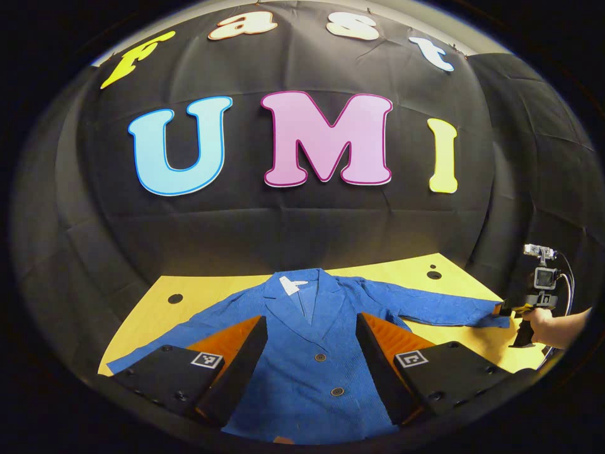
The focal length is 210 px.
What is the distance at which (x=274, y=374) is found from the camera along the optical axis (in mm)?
261

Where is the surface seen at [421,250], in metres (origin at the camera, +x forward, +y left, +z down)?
(0.688, -0.466, 0.100)

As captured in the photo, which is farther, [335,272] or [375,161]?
[335,272]

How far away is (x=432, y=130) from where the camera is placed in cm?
49.3

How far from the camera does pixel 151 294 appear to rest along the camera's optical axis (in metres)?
0.502

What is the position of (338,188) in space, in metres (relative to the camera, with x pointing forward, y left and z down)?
(0.553, -0.102, -0.125)

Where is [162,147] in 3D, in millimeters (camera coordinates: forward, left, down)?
(432, 401, -261)

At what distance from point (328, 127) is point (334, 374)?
0.630 metres

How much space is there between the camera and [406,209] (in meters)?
0.601

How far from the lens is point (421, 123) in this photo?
48.3cm

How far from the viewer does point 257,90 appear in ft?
1.363

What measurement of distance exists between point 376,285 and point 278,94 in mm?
649

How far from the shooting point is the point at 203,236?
566mm

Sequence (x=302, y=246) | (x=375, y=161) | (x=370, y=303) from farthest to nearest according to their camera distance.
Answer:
1. (x=302, y=246)
2. (x=375, y=161)
3. (x=370, y=303)

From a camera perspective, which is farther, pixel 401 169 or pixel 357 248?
pixel 357 248

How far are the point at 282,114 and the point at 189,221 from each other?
43.3 cm

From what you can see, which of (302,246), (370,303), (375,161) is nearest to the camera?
(370,303)

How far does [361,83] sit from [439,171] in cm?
41.8

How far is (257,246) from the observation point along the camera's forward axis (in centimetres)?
60.6

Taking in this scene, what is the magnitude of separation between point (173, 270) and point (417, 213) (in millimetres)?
897

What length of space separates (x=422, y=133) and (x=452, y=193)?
285 mm

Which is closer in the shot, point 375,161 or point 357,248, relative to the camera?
point 375,161

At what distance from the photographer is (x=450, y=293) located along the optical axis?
43.5cm
